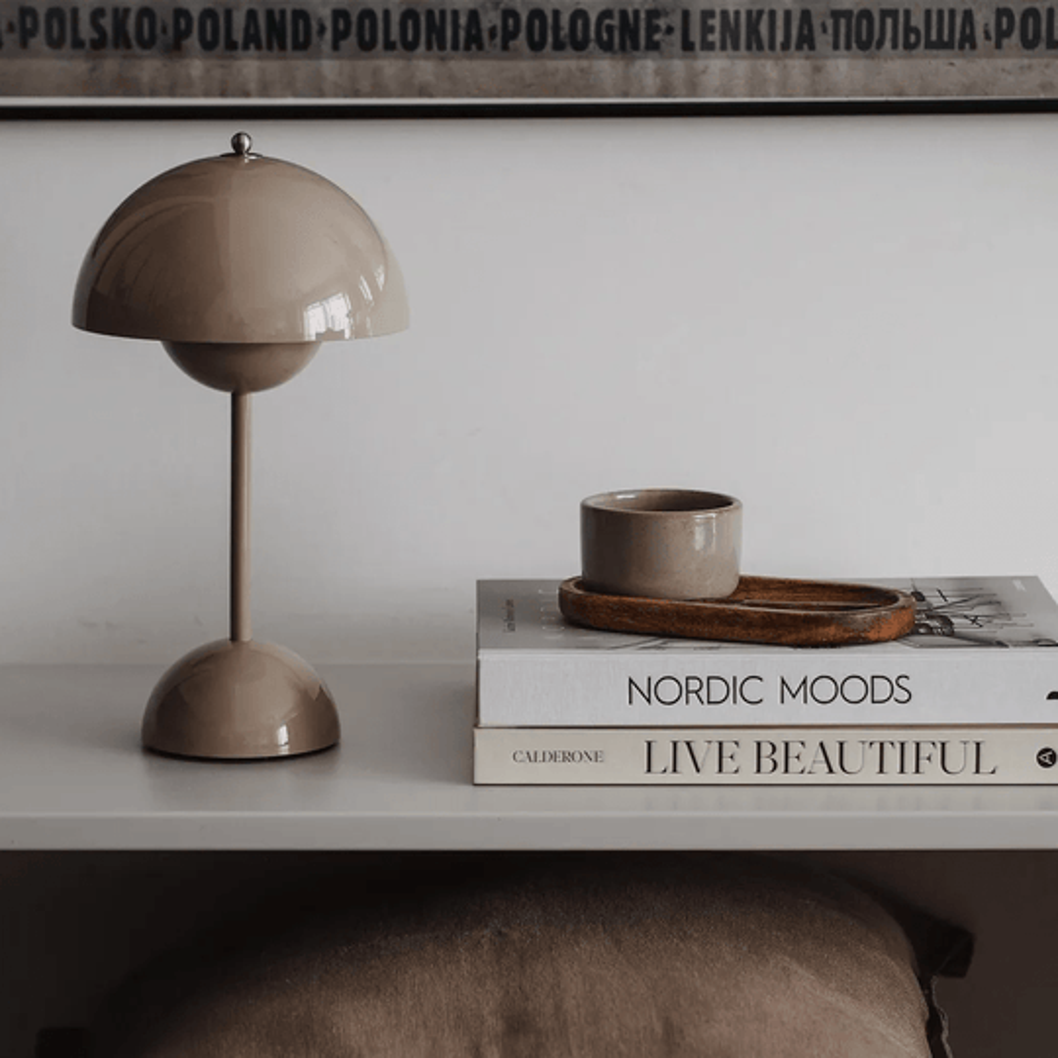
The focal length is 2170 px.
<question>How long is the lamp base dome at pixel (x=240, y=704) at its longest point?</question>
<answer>9.1 centimetres</answer>
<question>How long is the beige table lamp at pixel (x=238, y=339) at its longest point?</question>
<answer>28.3 centimetres</answer>
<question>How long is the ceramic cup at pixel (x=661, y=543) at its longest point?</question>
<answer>7.8 centimetres</answer>
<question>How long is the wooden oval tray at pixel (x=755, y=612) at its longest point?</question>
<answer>16.8 centimetres</answer>
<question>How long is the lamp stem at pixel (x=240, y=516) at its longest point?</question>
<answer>12.3 centimetres</answer>
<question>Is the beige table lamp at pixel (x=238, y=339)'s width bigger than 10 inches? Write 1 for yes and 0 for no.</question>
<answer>0</answer>
